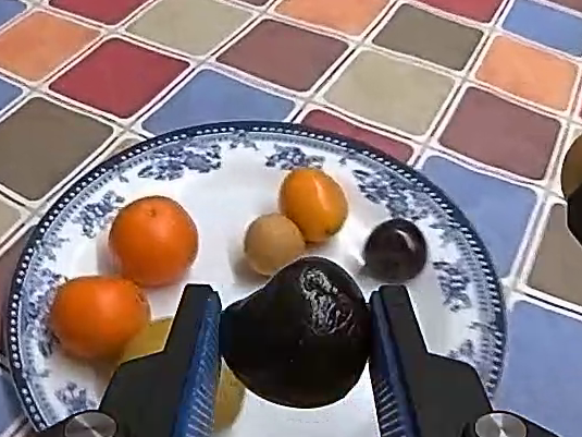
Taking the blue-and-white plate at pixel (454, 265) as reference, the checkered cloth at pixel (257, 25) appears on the left side in the photo.
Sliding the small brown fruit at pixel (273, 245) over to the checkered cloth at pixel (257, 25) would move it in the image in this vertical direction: up.
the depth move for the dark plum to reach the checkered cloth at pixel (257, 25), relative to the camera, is farther
